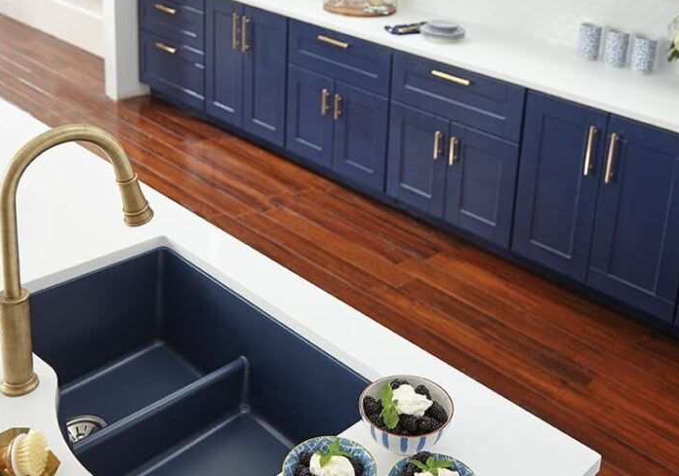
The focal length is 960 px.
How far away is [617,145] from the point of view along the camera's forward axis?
363cm

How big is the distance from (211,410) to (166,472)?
18cm

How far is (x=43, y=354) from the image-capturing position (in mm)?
2195

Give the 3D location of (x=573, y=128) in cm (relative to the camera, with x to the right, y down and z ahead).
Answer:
(93, -43, 377)

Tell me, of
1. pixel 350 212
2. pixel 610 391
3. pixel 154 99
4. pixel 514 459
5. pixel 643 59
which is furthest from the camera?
pixel 154 99

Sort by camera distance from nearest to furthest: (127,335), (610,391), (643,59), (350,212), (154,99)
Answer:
(127,335) < (610,391) < (643,59) < (350,212) < (154,99)

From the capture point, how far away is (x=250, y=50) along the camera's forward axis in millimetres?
5228

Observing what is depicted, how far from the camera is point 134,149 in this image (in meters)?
5.34

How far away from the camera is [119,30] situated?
5935 millimetres

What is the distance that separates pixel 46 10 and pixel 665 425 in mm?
6243

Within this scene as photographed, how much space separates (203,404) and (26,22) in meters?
6.82

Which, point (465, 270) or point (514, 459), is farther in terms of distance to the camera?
point (465, 270)

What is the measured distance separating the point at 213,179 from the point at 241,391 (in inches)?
115

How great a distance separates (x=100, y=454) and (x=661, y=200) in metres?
2.43

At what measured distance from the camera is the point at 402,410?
164cm

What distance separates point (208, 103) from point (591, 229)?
8.75ft

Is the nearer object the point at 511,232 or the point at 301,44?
the point at 511,232

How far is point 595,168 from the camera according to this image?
3747 millimetres

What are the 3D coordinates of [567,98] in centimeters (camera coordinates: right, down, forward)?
(90, -55, 374)

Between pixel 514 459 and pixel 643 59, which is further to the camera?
pixel 643 59

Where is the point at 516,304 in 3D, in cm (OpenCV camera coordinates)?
(73, 27, 394)

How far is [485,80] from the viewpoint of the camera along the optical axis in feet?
13.2

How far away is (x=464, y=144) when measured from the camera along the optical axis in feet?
13.9
